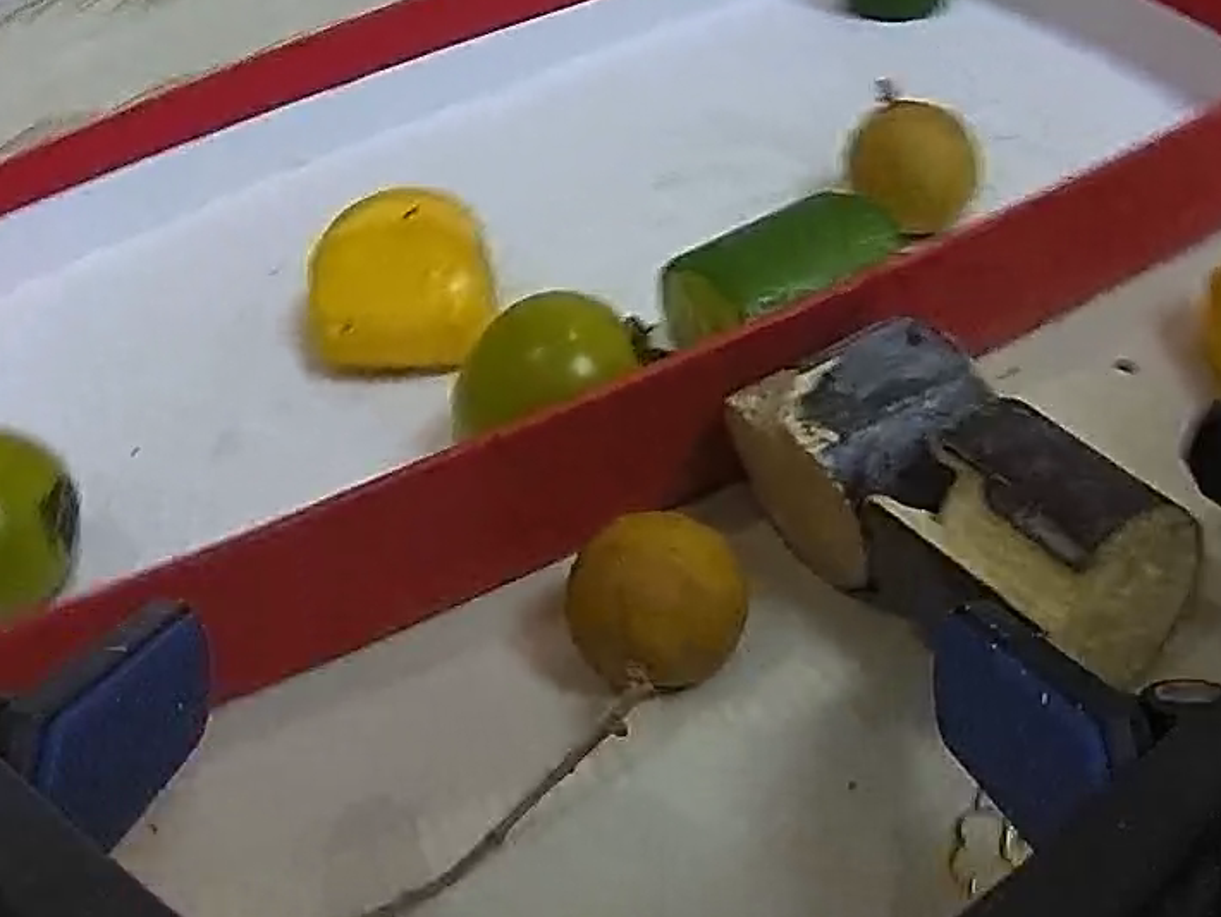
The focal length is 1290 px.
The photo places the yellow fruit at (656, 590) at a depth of 6.9 inches.
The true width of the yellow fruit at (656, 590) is 1.0 inches.
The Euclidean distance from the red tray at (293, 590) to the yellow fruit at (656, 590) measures 2.2 inches.
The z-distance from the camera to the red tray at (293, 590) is 7.4 inches.
